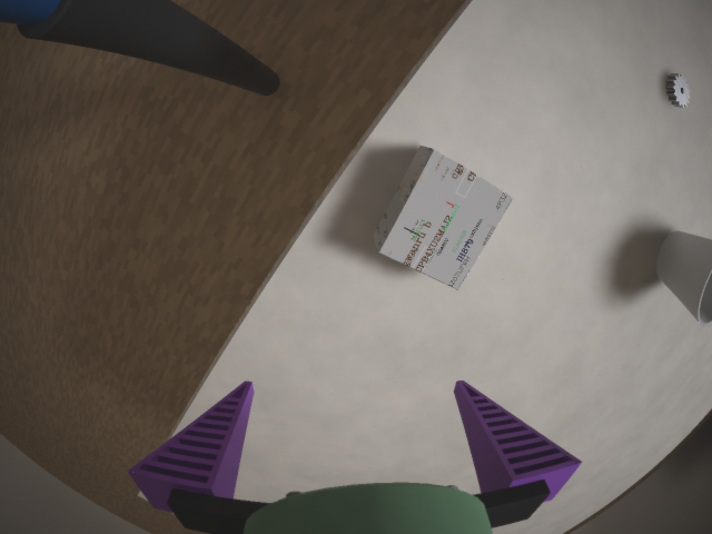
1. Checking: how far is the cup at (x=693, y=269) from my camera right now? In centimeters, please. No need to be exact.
approximately 20 cm
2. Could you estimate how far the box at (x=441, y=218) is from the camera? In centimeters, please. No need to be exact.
approximately 20 cm
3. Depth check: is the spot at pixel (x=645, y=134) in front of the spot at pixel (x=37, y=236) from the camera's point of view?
yes
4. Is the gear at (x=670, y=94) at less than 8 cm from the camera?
no
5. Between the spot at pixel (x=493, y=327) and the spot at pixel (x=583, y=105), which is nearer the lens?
the spot at pixel (x=583, y=105)
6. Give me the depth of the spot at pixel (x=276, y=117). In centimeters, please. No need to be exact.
approximately 100 cm
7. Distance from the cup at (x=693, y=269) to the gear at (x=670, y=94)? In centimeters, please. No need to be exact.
approximately 16 cm
